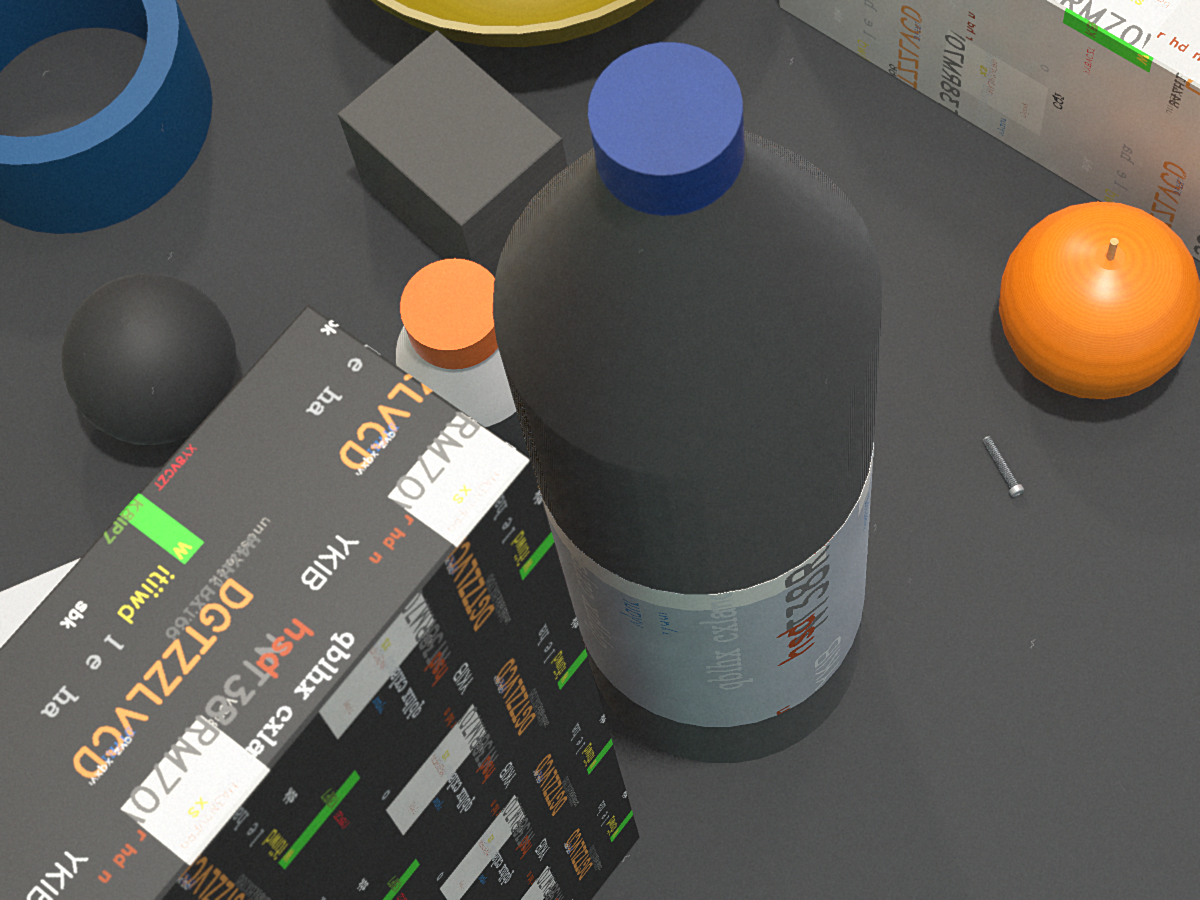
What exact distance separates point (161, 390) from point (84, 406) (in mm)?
29

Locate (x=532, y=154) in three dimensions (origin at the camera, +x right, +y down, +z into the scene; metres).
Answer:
(-0.022, -0.097, 0.744)

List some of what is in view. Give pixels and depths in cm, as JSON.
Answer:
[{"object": "block", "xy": [450, 151], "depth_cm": 74.7}, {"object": "bottle", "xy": [699, 408], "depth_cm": 48.2}]

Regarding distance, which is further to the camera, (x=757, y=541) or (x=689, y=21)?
(x=689, y=21)

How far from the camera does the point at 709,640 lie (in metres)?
0.597

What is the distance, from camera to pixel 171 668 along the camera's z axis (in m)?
0.416

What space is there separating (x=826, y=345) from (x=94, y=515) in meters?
0.350

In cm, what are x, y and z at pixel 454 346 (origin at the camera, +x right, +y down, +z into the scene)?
(-4.2, -3.0, 65.7)

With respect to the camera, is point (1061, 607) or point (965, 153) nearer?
point (1061, 607)

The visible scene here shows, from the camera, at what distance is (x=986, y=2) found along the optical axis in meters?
0.722

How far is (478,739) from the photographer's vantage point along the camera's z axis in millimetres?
502

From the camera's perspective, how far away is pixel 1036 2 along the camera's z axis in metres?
0.703

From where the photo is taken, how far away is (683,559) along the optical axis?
21.34 inches

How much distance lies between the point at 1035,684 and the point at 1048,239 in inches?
5.48

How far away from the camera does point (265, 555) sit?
16.68 inches

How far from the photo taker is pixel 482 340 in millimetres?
658

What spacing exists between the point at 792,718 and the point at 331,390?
283 mm

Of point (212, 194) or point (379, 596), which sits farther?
point (212, 194)
